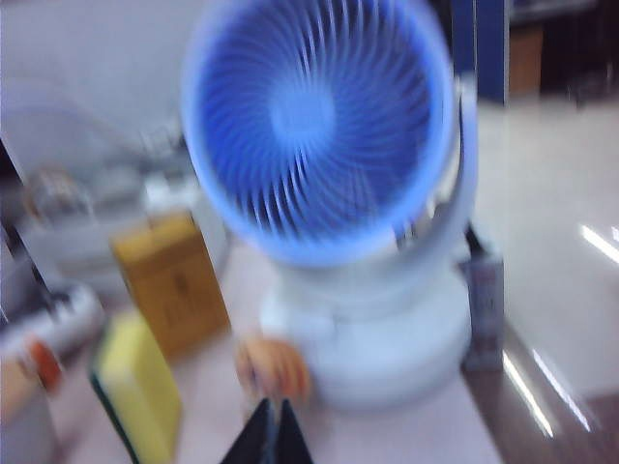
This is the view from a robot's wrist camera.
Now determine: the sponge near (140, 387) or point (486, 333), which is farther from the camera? Point (486, 333).
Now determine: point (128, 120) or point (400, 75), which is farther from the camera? Point (128, 120).
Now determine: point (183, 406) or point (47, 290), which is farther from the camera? Point (47, 290).
